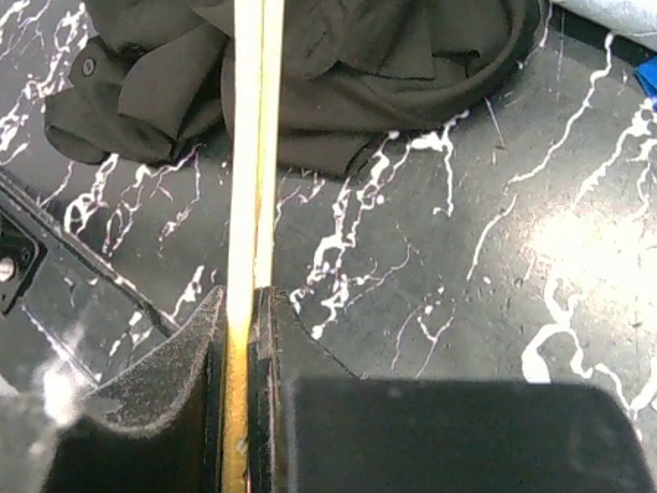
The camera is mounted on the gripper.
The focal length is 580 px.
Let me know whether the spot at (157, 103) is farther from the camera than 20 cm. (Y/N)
Y
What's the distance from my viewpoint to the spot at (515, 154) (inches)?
13.2 in
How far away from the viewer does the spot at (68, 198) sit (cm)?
46.2 cm
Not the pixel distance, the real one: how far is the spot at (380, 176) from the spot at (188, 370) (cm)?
28.9 cm
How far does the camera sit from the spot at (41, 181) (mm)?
477 mm
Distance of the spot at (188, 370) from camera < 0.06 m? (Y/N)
N
